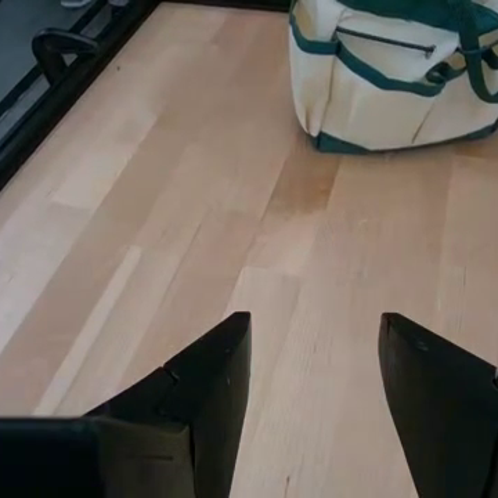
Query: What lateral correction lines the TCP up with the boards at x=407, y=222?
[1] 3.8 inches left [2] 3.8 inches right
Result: [2] 3.8 inches right
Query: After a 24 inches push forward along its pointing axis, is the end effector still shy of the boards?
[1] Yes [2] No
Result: [2] No
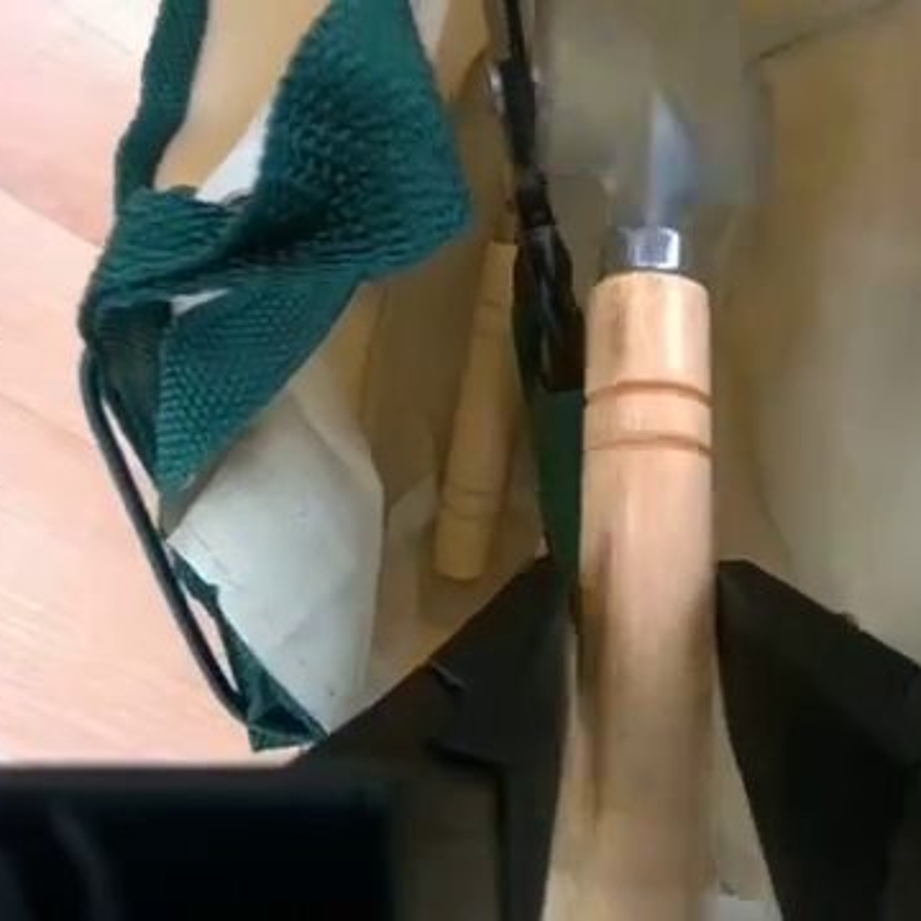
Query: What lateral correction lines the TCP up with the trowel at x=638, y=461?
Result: 0.1 inches left
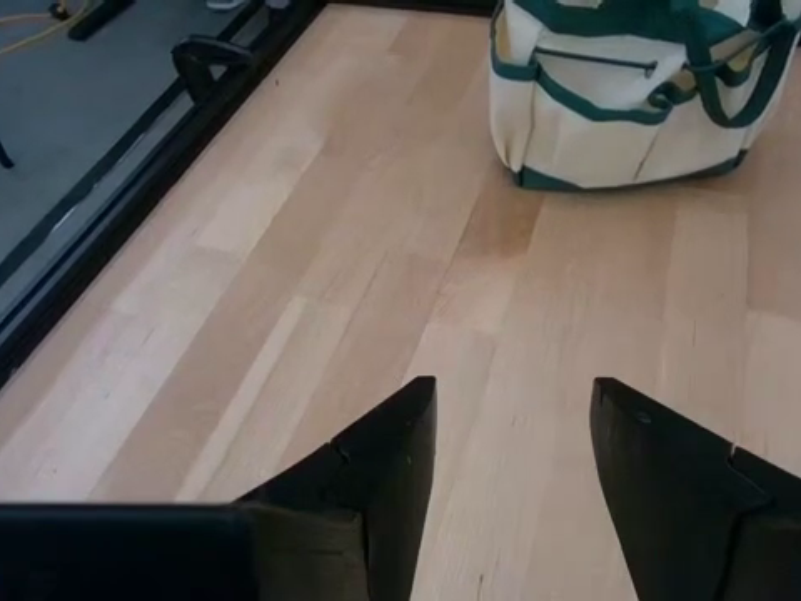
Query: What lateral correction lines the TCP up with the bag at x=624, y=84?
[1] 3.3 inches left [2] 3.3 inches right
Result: [2] 3.3 inches right
